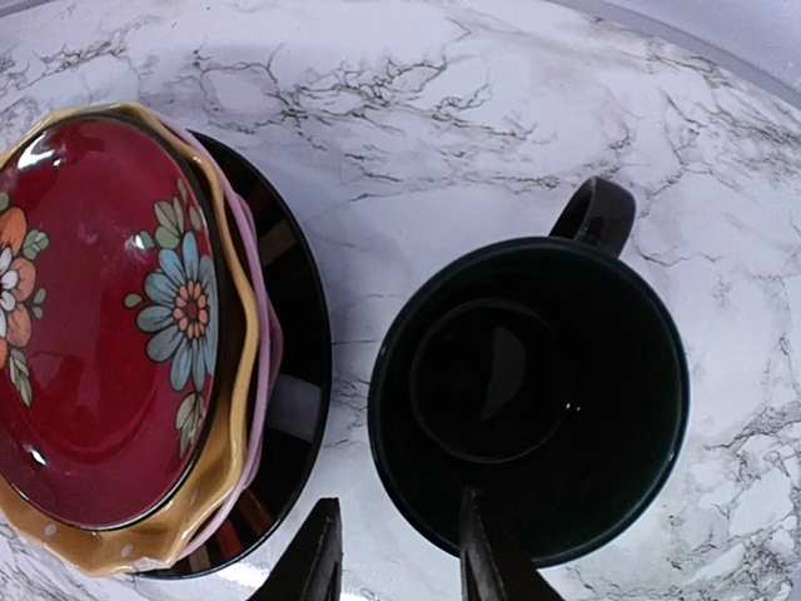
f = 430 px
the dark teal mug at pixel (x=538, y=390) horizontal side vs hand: Right.
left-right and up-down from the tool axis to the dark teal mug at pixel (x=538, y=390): 63 millimetres to the right / 28 millimetres down.
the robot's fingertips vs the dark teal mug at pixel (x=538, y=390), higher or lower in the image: Lower.
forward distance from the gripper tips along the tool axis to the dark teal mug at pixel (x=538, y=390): 81 millimetres.
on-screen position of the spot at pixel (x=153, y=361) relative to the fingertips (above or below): Above.
